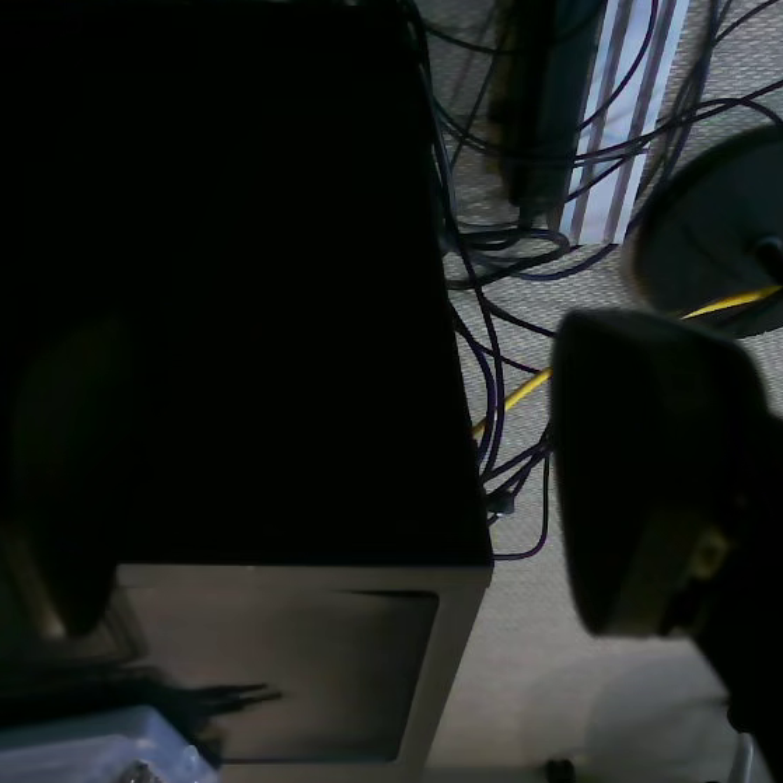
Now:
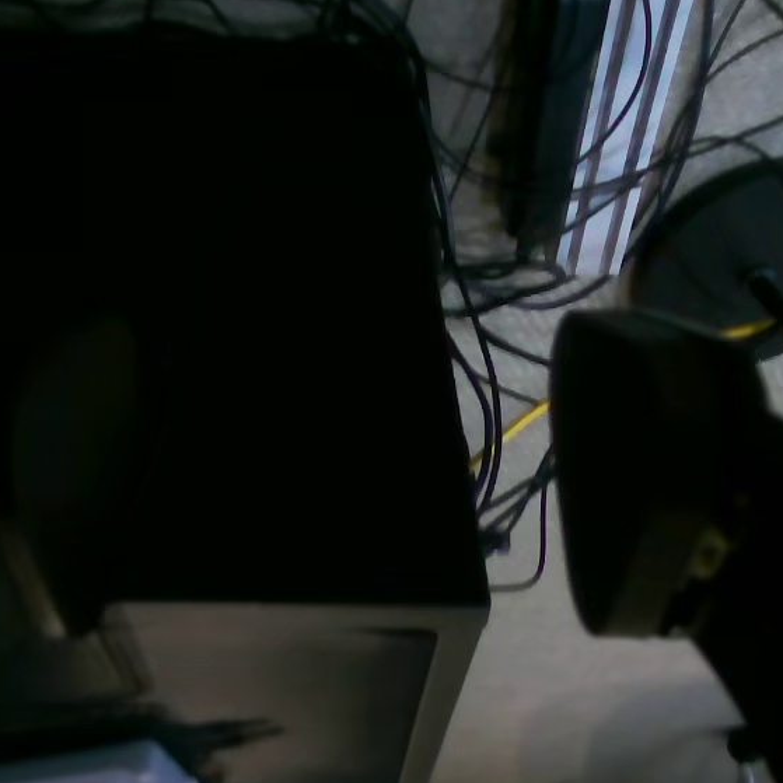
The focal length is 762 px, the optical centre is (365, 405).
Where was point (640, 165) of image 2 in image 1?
[646, 131]
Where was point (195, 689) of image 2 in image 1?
[192, 654]
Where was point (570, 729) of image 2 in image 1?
[573, 700]
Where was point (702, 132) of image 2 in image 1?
[709, 95]
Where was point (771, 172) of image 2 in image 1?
[780, 136]
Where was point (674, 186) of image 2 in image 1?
[680, 152]
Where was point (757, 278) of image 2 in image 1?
[764, 246]
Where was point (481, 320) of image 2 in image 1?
[483, 290]
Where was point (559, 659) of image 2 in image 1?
[561, 631]
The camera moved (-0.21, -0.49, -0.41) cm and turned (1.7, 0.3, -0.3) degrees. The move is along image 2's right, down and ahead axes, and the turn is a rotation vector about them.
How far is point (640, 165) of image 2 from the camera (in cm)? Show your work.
In image 1: (646, 131)
Lens distortion: small
With the camera's turn undone = (646, 131) rotated by (-1.7, -0.3, 0.3) degrees = (640, 158)
Shift in y = 158 − 165 = -7 px, too small to triangulate
Depth ≈ 61.4 cm
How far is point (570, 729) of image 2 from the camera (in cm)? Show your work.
In image 1: (573, 700)
Lens distortion: small
With the camera's turn undone = (573, 700) rotated by (-1.7, -0.3, 0.3) degrees = (570, 727)
Shift in y = 727 − 729 = -2 px, too small to triangulate
Depth ≈ 130.5 cm
